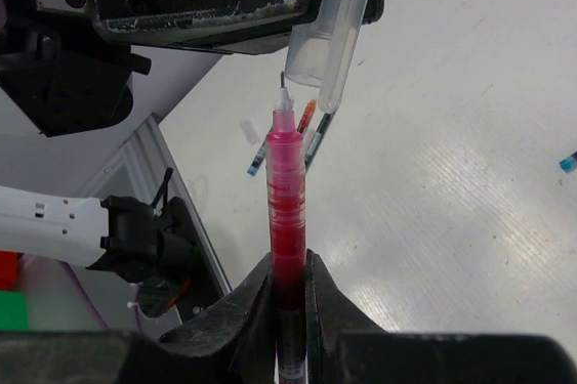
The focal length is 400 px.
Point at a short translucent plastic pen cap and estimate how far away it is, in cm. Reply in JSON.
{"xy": [321, 50], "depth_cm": 8.2}
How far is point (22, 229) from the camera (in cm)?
37.4
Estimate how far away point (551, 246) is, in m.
0.354
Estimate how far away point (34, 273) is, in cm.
76.1
